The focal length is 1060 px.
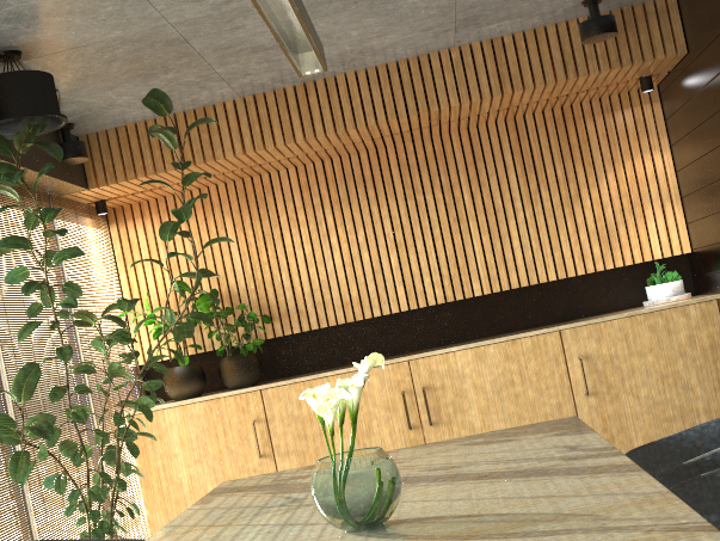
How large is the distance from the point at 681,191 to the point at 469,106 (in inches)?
77.4

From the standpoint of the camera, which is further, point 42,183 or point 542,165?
point 542,165

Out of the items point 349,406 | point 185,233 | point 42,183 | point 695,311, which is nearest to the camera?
point 349,406

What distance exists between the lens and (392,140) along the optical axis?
357 inches

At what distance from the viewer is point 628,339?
8418 mm

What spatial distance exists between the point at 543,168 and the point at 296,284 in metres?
2.37

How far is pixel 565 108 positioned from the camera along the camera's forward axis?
9.14m

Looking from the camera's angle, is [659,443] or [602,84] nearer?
[659,443]

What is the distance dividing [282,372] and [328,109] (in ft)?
8.34

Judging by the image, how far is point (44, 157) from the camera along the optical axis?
7.47 meters

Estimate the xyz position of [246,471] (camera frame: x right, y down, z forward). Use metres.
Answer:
(-0.93, 1.65, 8.62)

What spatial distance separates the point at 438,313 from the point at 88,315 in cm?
316

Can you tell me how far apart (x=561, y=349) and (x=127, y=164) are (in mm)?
3722

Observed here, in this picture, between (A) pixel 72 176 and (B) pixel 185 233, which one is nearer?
(B) pixel 185 233

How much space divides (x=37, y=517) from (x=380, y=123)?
3.80 m

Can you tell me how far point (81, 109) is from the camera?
754 centimetres

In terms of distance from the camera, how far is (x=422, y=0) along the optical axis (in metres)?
6.74

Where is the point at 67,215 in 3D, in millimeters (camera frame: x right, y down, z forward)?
(-2340, -440, 8403)

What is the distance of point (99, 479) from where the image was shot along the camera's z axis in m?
7.22

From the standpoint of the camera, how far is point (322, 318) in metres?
9.23

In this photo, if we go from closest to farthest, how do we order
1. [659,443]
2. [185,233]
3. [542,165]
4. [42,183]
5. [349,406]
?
[349,406]
[659,443]
[185,233]
[42,183]
[542,165]

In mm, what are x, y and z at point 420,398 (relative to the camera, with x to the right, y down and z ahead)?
(490, 1032, 8533)

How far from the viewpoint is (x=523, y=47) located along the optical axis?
8048 millimetres
